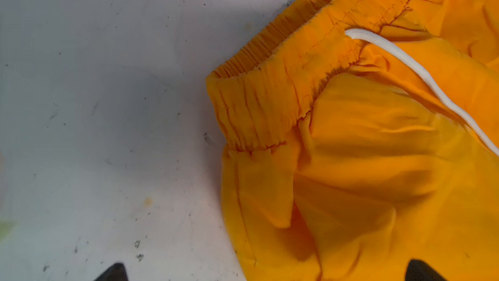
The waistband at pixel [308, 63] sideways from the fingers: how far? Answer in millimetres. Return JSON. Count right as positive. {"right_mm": 27}
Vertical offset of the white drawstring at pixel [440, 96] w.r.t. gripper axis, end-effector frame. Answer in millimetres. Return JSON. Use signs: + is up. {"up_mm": 9}
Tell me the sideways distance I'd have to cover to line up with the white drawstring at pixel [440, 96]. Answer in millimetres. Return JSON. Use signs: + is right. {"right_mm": 120}
